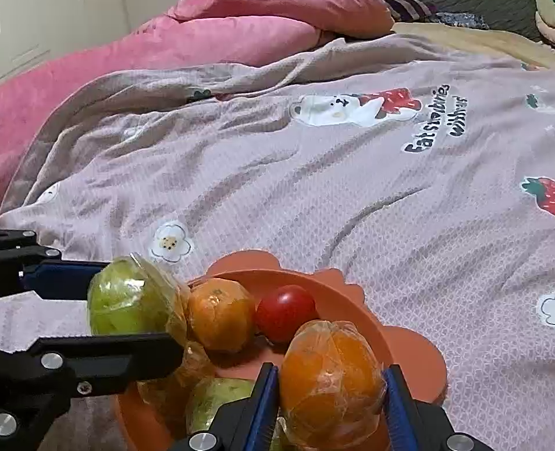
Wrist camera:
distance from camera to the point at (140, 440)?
13.4 centimeters.

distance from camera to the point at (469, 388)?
12.9 centimeters.

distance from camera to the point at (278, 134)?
36.3 centimeters.

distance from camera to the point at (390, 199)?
25.3 centimeters.

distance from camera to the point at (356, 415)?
9.1 centimeters.

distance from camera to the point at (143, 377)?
11.0 centimeters.

